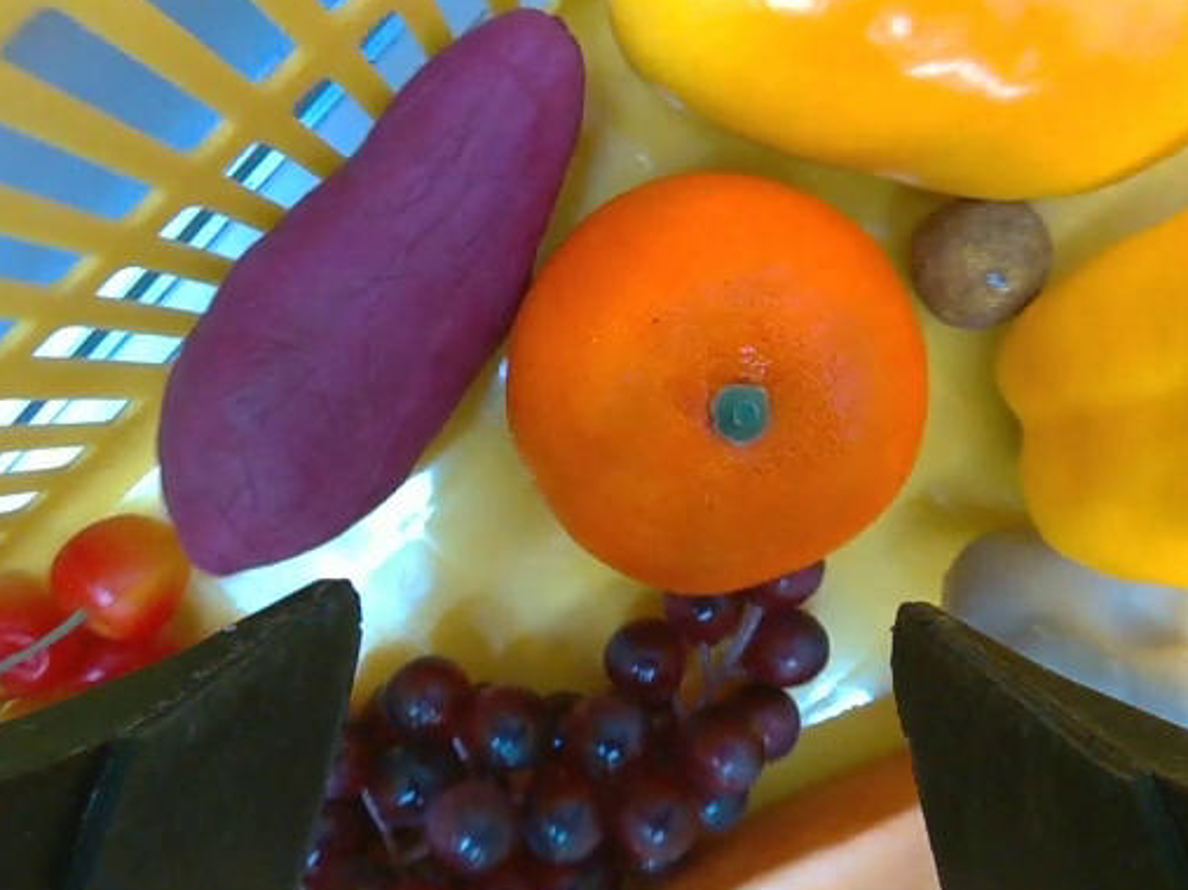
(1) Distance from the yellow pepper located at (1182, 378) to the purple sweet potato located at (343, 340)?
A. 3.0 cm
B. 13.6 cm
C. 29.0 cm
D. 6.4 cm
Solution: B
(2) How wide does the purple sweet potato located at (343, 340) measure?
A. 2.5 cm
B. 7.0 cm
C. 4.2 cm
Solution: C
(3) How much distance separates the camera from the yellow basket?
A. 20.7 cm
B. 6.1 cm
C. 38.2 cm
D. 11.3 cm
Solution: D
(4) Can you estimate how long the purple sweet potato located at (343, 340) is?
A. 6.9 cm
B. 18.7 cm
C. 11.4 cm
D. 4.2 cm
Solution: C
